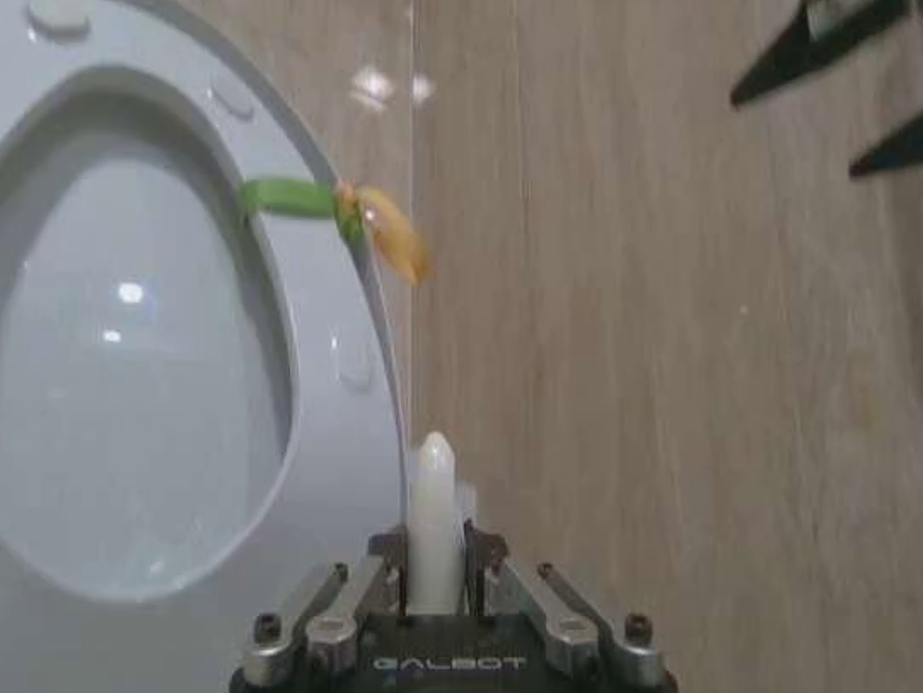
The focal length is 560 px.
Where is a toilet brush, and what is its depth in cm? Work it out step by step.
Pixel: (430, 504)
Opposite edges: (406, 524), (463, 524)
Span in the image = 463 - 406 = 57 px
Physical span ≈ 1.9 cm
Distance from the camera = focal length · physical span / span in the image = 560 · 1.9 / 57 = 18.7 cm
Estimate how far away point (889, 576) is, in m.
0.422
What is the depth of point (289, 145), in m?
0.501
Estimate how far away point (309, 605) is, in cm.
14.0
